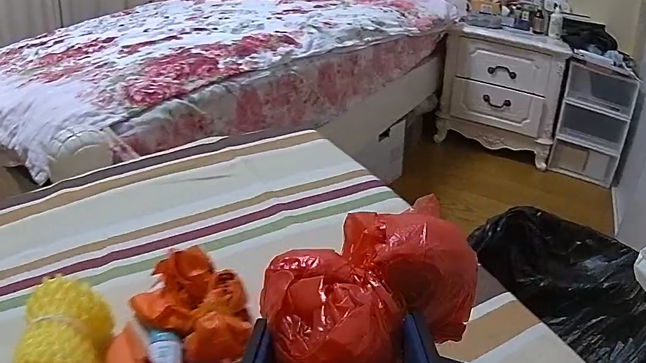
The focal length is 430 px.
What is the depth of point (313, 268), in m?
0.12
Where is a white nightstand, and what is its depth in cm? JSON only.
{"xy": [501, 92], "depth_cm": 168.0}
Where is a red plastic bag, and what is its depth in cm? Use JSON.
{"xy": [333, 320], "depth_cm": 10.4}
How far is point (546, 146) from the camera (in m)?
1.71
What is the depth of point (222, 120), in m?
0.74
